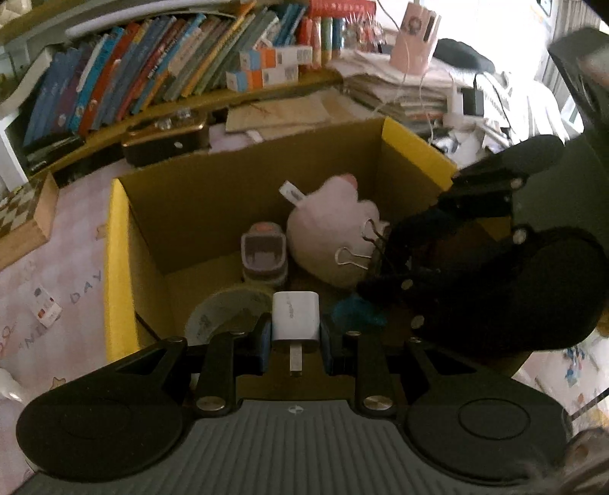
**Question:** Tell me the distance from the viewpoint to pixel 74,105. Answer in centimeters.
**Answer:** 35.1 centimeters

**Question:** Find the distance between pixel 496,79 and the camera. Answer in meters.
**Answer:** 0.959 meters

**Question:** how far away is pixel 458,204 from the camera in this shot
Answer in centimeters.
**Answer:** 14.7 centimeters

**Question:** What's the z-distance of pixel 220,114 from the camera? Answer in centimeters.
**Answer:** 48.2 centimeters

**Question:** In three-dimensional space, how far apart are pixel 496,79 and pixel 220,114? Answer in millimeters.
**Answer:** 1395 millimeters

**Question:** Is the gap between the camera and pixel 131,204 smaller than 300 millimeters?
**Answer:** yep

